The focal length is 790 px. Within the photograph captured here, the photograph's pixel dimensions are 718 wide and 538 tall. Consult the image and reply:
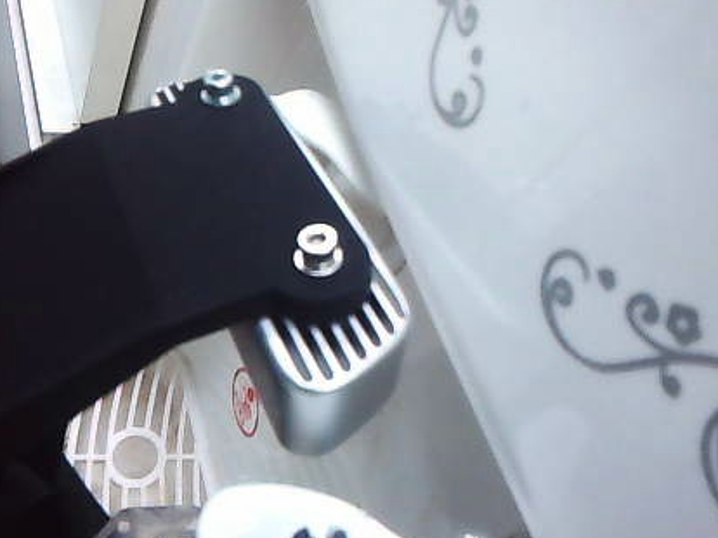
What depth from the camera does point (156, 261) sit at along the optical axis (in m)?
0.112

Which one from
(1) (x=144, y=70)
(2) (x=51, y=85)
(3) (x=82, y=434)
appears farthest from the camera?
(2) (x=51, y=85)

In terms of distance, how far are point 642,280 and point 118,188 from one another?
76mm

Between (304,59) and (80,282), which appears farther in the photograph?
(304,59)

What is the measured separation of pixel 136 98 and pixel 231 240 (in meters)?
0.337

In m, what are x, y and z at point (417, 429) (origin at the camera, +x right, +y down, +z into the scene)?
(0.015, 0.042, 0.208)

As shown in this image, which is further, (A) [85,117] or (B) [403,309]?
(A) [85,117]

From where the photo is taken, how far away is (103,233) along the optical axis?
117 millimetres

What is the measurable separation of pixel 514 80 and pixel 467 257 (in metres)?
0.027

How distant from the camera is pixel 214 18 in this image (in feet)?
0.696

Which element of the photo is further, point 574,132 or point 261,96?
point 261,96

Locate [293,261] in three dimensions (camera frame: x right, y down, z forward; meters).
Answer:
(-0.009, -0.001, 0.112)

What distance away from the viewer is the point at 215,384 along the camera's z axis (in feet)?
1.090

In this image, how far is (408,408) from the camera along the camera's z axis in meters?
0.210

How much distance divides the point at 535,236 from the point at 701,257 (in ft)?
0.081

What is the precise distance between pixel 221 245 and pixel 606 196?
0.175ft

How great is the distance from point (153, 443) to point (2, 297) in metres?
0.235

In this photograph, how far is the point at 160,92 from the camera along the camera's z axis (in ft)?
0.447

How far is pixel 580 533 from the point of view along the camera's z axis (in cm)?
10.1

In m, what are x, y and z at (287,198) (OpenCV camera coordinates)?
(-0.011, -0.011, 0.119)

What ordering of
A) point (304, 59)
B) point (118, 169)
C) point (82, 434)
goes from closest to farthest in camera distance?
1. point (118, 169)
2. point (304, 59)
3. point (82, 434)

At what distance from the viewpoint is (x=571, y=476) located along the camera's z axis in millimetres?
102

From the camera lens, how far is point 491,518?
0.602 ft
